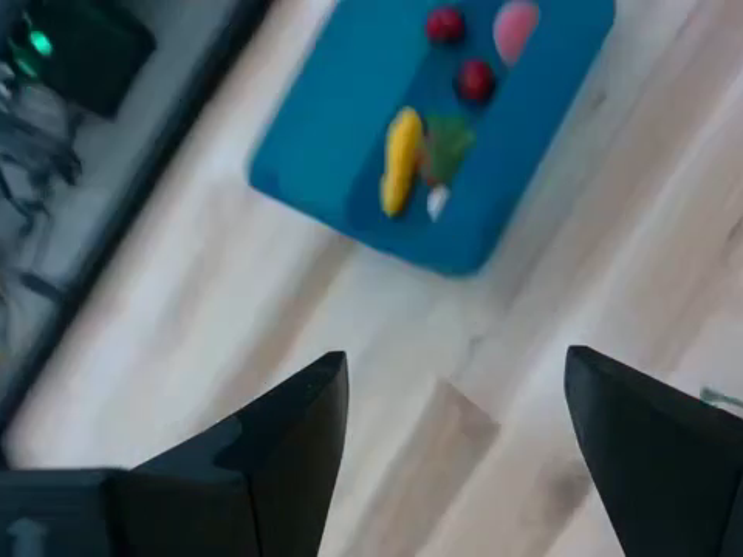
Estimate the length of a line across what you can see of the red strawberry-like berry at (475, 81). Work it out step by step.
Real size ~ 2.1 cm
Edges: (467, 99), (485, 63)
Size in pixels = sqrt((485 - 467)**2 + (99 - 63)**2) = 40 px
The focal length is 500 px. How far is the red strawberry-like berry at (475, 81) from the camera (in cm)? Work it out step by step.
Distance = focal length * real size / size in pixels = 500 * 2.1 / 40 = 26.2 cm
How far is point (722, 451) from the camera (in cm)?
6.1
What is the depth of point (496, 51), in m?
0.28
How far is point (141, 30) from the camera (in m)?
2.47
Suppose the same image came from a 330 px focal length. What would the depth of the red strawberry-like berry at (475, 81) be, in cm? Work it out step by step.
Distance = focal length * real size / size in pixels = 330 * 2.1 / 40 = 17.3 cm
